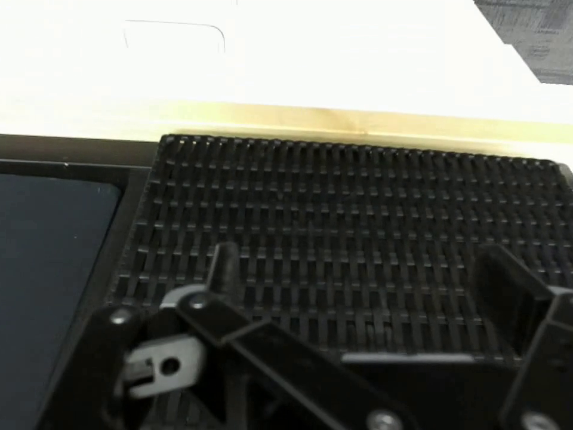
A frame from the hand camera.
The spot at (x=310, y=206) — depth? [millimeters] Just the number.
303
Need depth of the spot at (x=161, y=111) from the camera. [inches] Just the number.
15.5
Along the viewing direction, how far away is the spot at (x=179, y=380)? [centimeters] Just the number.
11.4
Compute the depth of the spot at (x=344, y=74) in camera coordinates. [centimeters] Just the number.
46.7
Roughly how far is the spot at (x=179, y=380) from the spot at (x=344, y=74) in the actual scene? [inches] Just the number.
16.2
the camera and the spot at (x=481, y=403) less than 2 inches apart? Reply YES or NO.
NO
